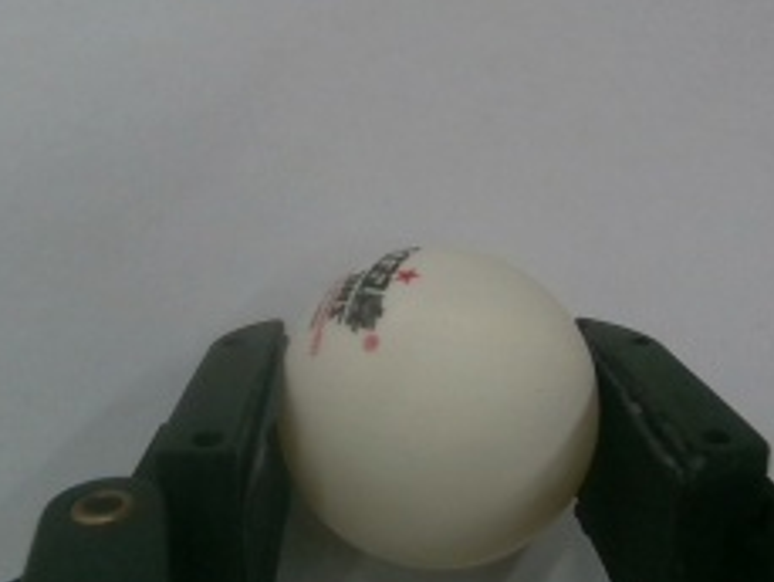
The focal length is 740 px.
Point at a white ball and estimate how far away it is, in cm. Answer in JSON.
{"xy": [441, 380], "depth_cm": 6.6}
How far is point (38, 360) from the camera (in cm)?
11.4
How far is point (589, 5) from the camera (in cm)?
17.2
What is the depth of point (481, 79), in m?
0.156
